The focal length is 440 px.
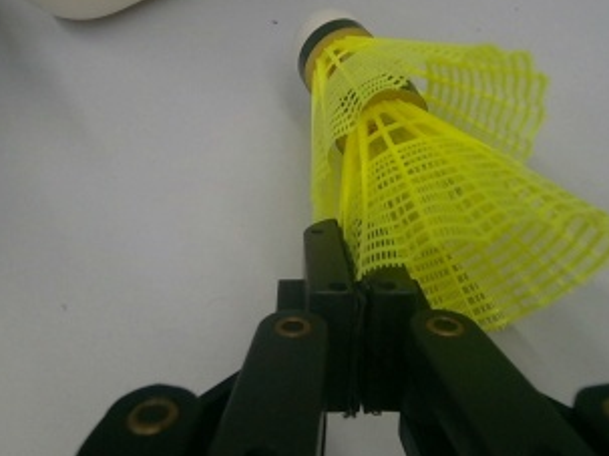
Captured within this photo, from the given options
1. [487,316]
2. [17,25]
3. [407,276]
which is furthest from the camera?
[17,25]

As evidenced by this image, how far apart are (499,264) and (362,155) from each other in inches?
1.60

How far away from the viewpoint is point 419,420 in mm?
68

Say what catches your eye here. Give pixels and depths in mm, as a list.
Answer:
- yellow shuttlecock (443,187): 86 mm

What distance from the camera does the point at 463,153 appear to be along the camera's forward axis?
0.087 m

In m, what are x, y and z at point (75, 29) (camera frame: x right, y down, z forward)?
(-0.096, -0.084, 0.182)

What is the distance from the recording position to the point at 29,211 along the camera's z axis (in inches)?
6.06

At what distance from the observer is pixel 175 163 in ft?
0.510

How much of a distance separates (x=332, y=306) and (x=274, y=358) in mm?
17

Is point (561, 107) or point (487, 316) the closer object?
point (487, 316)

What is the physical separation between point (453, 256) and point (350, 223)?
0.080 feet

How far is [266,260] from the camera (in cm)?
14.0

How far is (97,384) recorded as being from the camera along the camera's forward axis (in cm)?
13.1

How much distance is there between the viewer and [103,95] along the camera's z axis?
0.555 feet

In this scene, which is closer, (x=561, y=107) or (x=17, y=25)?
(x=561, y=107)

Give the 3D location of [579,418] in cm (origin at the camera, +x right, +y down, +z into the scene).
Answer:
(3.5, 2.4, 5.5)

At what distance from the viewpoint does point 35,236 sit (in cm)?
15.0
